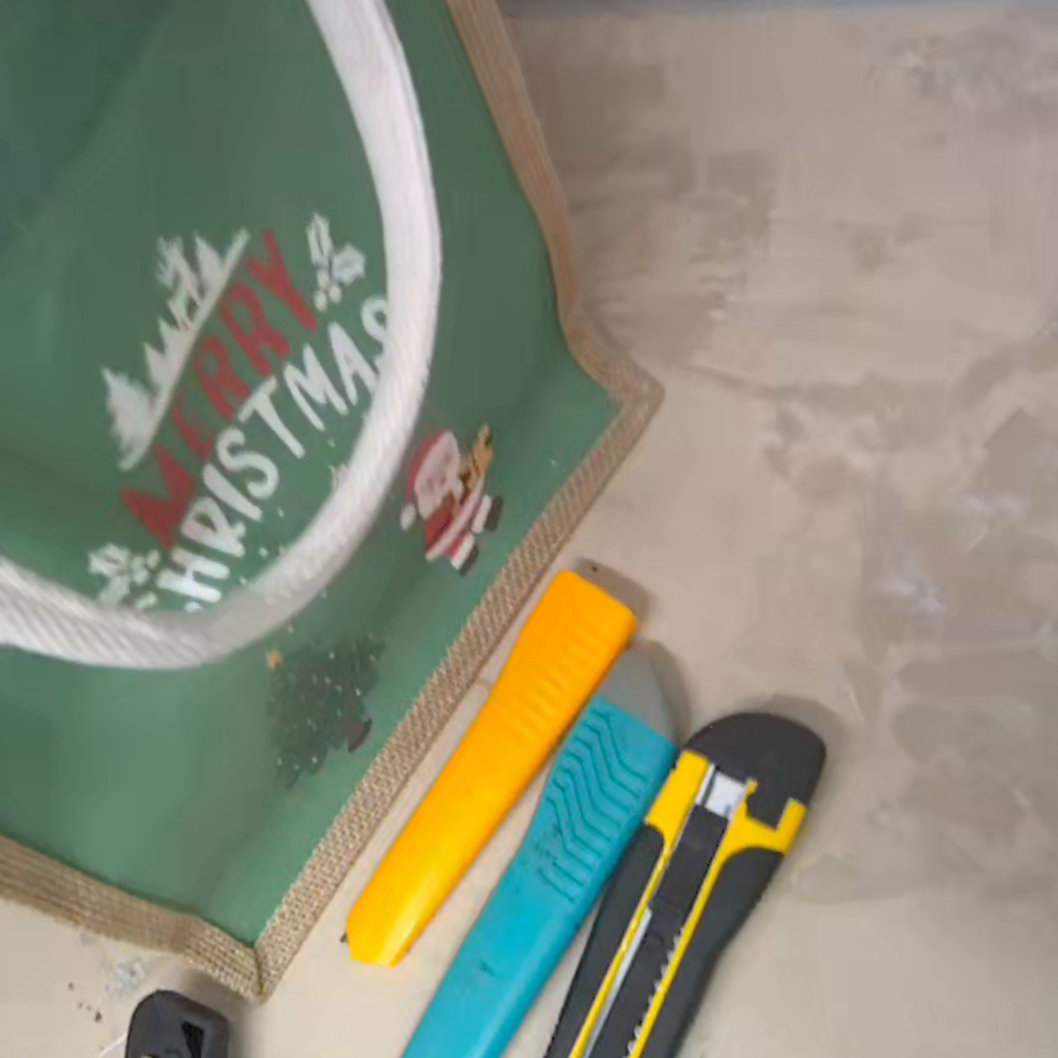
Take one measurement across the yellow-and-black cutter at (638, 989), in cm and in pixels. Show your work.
Physical size ≈ 3.3 cm
Edges: (580, 959), (691, 1017)
Size in pixels = sqrt((691 - 580)^2 + (1017 - 959)^2) = 125 px
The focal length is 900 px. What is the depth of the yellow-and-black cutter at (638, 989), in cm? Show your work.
Distance from the camera = focal length * physical size / size in pixels = 900 * 3.3 / 125 = 23.8 cm
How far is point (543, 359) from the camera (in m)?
0.32
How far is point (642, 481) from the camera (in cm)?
33.3
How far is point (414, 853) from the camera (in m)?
0.30
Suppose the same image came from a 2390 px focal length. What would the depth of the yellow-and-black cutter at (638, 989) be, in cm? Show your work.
Distance from the camera = focal length * physical size / size in pixels = 2390 * 3.3 / 125 = 63.1 cm
